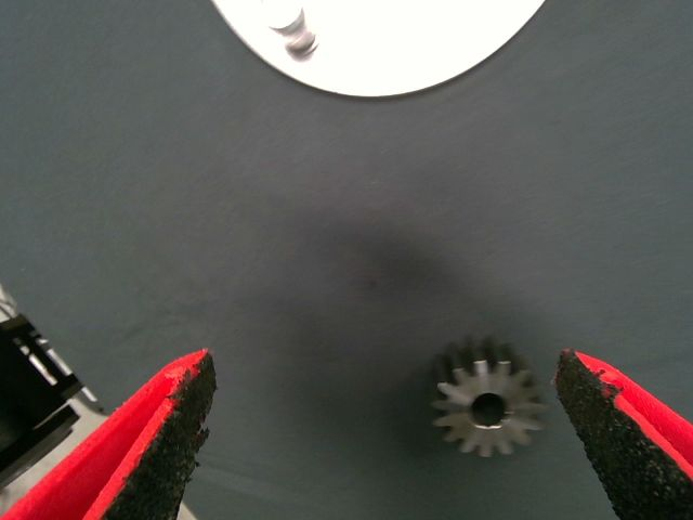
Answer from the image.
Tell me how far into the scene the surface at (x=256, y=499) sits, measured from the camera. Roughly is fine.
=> 8 inches
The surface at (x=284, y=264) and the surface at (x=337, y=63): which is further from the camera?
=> the surface at (x=284, y=264)
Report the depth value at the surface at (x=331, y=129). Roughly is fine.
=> 6 inches
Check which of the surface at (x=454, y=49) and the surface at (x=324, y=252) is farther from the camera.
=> the surface at (x=324, y=252)
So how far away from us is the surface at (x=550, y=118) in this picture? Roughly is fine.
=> 6 inches
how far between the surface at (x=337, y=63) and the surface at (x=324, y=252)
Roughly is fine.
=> 3 inches
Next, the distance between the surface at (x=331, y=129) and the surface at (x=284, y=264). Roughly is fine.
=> 2 inches
